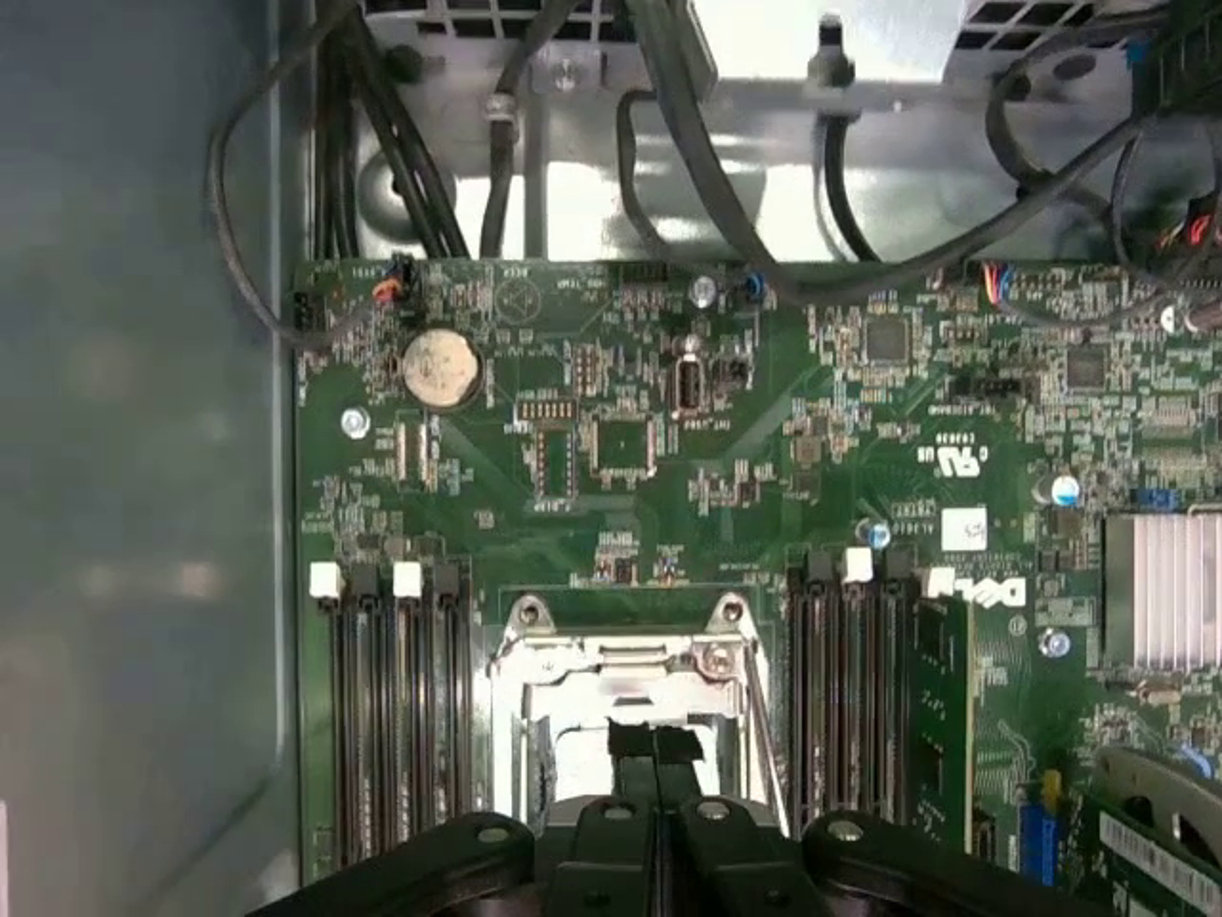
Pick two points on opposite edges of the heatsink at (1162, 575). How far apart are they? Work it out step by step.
Real span ≈ 4.3 cm
Opposite edges: (1162, 514), (1162, 669)
Span in pixels = 669 - 514 = 155 px
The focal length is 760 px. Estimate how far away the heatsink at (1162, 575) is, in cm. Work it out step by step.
Depth = focal length * real span / span in pixels = 760 * 4.3 / 155 = 21.1 cm
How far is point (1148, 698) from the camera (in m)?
0.217
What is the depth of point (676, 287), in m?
0.210
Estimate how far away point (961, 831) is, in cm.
18.3
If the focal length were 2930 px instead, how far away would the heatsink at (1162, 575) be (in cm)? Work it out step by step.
Depth = focal length * real span / span in pixels = 2930 * 4.3 / 155 = 81.3 cm
